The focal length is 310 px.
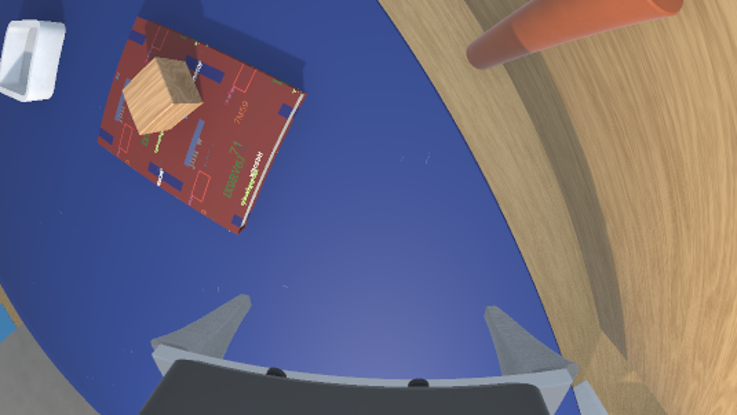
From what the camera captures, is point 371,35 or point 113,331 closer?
point 371,35

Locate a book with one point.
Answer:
(211, 135)

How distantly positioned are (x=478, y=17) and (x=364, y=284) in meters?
0.797

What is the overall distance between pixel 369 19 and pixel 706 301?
2.285ft

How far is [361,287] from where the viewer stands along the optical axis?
283 mm

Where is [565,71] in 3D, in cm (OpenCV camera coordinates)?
(38.9, -28.0, 50.4)

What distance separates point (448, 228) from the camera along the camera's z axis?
262mm

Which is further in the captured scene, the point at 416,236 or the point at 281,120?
the point at 416,236

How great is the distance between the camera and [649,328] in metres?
0.580

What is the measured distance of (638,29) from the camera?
26.0 centimetres

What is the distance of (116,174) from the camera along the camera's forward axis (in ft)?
0.859

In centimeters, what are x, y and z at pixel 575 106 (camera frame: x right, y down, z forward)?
(43.5, -22.1, 54.6)

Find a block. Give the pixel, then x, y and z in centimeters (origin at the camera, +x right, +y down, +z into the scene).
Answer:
(161,95), at (-14.6, -7.9, 18.0)

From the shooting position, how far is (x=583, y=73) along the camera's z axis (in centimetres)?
45.1

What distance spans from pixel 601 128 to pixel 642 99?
16.7 centimetres

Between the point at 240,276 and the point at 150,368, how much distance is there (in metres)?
0.273

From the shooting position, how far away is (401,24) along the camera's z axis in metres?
0.763

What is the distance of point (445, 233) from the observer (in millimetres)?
263

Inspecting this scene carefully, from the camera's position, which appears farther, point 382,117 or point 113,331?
point 113,331
